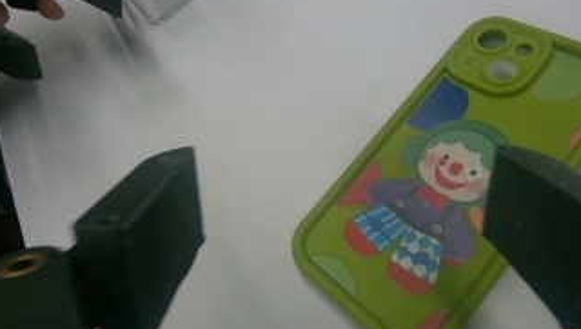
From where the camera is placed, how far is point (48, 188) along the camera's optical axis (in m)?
0.264

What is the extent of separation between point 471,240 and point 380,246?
0.114 ft

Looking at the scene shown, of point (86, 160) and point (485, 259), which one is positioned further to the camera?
point (86, 160)

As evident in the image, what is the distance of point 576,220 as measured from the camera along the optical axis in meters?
0.070

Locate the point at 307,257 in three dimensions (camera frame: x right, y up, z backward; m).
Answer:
(0.008, -0.039, -0.165)

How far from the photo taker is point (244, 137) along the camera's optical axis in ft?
0.733

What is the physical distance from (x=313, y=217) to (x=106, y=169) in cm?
14.9

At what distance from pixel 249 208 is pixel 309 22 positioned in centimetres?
12.4

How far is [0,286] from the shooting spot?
2.52 inches

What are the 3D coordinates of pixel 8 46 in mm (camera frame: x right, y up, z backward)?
(-136, 57, -201)

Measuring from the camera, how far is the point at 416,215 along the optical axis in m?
0.157

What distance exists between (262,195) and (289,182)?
0.015 meters

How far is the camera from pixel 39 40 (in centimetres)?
35.5

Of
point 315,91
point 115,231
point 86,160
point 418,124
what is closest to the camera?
point 115,231

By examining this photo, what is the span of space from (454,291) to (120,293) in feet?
0.378

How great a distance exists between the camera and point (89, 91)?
296 millimetres

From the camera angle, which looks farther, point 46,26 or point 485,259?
point 46,26

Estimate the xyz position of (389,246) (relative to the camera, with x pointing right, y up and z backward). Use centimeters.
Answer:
(4.0, -3.3, -15.6)

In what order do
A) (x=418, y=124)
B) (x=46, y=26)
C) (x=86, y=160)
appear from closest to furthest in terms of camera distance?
(x=418, y=124) → (x=86, y=160) → (x=46, y=26)

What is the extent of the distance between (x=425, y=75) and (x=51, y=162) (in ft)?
0.807

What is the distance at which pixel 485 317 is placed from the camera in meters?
0.140

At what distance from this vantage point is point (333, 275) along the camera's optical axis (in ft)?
0.521

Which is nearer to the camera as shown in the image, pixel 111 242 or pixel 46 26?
pixel 111 242
